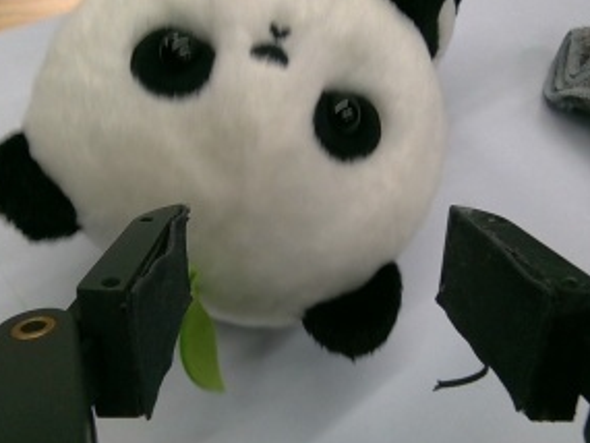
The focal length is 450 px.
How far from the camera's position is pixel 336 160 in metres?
0.13

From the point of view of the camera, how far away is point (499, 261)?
8.3 centimetres

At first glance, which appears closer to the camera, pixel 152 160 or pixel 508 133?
pixel 152 160

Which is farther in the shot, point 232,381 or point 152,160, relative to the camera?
point 232,381

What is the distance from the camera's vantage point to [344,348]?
5.51 inches

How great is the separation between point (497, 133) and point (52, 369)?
0.26 m

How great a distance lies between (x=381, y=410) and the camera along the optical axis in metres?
0.18

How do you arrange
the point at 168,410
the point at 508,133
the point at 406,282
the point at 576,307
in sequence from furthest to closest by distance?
the point at 508,133, the point at 406,282, the point at 168,410, the point at 576,307

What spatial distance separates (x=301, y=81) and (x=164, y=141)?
41mm

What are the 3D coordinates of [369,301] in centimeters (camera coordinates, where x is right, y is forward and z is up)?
(2.3, 14.3, -2.5)

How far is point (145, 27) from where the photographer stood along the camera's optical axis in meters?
0.12

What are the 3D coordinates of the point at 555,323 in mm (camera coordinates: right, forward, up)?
(40, 71, -16)

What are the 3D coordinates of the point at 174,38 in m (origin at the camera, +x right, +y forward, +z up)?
(-0.034, 0.125, 0.052)

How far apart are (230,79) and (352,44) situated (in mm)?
35

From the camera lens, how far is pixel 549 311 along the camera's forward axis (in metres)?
0.07

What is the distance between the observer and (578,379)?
2.88 inches

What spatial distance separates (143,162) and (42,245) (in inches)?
3.79

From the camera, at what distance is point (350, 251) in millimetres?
132

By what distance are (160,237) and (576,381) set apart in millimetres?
75

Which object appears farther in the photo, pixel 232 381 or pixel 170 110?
pixel 232 381

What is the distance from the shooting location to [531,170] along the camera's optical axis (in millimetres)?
247

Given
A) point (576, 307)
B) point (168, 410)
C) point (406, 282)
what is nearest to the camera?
point (576, 307)

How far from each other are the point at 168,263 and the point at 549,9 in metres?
0.37
